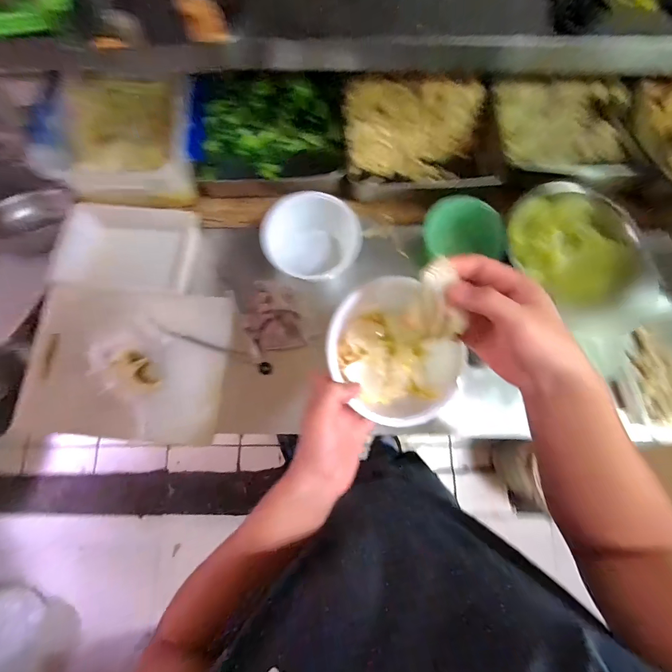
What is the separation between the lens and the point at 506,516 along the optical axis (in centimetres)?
138.7

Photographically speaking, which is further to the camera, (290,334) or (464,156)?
(464,156)

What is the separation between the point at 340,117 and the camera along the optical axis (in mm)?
678

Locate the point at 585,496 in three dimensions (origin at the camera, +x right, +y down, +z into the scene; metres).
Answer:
(0.238, 0.153, 0.319)

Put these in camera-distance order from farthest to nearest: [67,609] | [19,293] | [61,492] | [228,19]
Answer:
[61,492], [67,609], [19,293], [228,19]

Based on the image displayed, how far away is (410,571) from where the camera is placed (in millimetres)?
332

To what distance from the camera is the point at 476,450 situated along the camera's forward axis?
1.455m

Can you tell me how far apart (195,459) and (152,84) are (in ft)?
4.476

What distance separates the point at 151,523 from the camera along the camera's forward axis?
1332 millimetres

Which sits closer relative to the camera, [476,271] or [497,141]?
[476,271]

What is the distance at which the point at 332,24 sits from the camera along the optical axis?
599mm

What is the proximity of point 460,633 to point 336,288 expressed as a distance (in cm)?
52.0

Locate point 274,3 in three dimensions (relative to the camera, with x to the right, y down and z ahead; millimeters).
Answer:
(-108, -588, 590)

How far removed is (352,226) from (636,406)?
599mm

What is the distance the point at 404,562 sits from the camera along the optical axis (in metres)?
0.338

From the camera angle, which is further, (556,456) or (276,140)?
(276,140)

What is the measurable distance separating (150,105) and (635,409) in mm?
1036

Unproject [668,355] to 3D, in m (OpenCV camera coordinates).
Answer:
(0.616, 0.037, 0.620)

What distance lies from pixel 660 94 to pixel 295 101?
2.323 ft

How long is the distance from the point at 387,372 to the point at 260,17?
2.235 ft

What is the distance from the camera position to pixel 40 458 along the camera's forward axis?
151.1cm

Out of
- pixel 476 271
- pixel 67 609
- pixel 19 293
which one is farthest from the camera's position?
pixel 67 609

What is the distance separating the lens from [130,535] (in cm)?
131.8
